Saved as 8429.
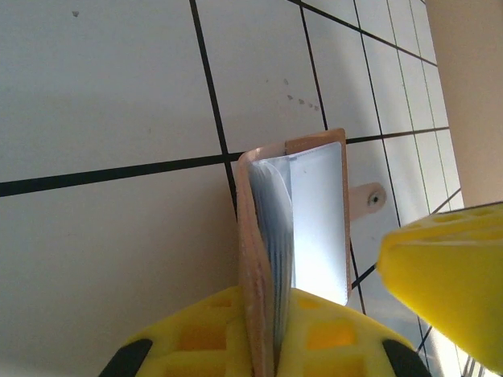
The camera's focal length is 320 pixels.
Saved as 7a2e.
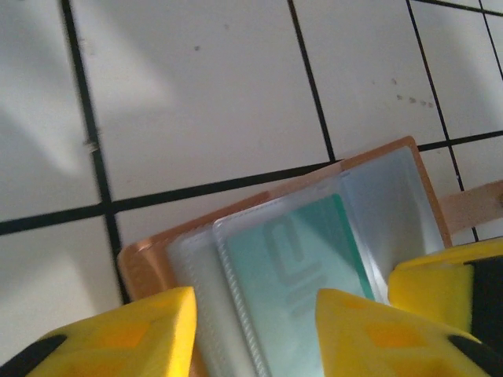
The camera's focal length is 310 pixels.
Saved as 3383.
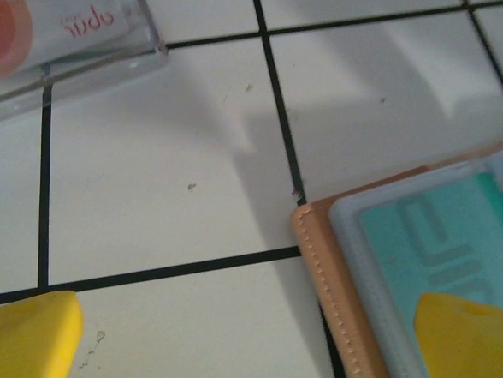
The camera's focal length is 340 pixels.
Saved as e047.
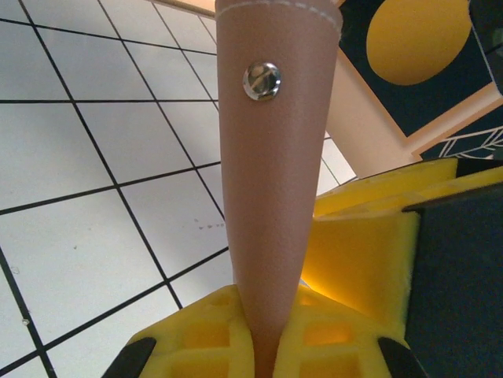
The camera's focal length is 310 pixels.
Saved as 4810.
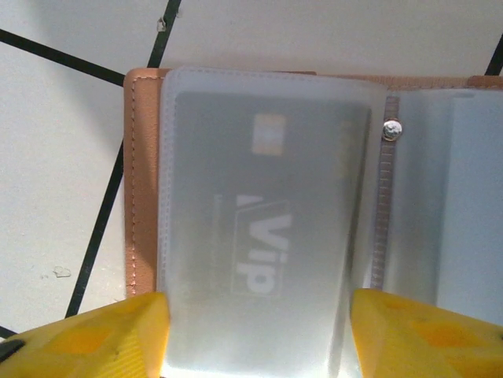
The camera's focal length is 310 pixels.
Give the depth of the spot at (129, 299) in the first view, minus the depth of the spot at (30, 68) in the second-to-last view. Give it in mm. -186
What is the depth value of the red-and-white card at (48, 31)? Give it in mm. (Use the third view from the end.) 133
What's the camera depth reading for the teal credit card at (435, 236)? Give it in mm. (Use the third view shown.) 119
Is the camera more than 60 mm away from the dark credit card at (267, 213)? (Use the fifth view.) Yes.
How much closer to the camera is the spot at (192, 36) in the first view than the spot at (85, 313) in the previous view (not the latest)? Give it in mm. 77
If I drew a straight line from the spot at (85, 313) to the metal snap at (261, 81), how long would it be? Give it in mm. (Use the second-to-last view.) 234
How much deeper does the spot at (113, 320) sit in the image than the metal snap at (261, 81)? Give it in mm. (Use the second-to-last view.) 179
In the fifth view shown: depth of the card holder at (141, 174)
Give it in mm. 98
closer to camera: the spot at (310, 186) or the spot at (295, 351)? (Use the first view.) spot at (295, 351)
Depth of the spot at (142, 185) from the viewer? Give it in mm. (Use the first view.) 119
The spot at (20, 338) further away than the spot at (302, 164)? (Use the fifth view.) No.
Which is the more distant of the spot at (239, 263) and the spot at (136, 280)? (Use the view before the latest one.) spot at (136, 280)
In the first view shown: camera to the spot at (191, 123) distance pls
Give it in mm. 139
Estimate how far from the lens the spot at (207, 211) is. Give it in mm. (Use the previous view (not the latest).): 345
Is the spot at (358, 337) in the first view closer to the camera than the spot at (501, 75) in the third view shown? Yes.
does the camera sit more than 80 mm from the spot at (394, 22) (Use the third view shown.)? Yes.
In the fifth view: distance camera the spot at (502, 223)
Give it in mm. 89
